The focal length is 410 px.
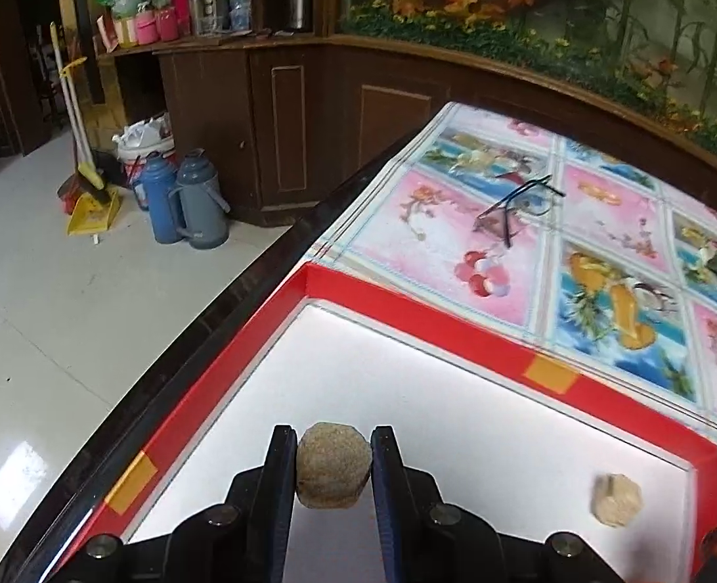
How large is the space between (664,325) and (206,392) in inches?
12.28

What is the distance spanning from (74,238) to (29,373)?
2.395 ft

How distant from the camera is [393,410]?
17.4 centimetres

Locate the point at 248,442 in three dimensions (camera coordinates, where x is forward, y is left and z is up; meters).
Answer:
(0.156, 0.046, -0.062)

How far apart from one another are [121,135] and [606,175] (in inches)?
68.25

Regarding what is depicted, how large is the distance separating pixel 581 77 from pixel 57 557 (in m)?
1.341

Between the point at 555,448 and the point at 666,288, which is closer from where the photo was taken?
the point at 555,448

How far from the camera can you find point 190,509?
13.1 centimetres

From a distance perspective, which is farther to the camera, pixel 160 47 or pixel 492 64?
pixel 160 47

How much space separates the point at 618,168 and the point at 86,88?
205.4cm

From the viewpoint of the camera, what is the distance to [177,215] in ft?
4.547

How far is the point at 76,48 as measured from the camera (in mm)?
1259

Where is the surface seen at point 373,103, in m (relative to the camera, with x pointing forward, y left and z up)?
(1.178, -0.055, 0.592)

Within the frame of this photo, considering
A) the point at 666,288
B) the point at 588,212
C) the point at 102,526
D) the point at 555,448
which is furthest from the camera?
the point at 588,212

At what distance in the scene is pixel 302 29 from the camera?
3.796 feet

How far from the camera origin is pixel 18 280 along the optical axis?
1278mm

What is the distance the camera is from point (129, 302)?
1.231m

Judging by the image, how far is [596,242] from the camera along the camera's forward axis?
1.024 ft

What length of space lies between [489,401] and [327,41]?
4.010ft

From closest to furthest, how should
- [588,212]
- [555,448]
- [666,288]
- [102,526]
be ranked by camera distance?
[102,526]
[555,448]
[666,288]
[588,212]

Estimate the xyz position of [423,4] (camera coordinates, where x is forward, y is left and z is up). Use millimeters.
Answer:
(961, -203, 847)

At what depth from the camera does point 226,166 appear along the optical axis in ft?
4.501

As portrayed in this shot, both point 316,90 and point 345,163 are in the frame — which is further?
point 345,163
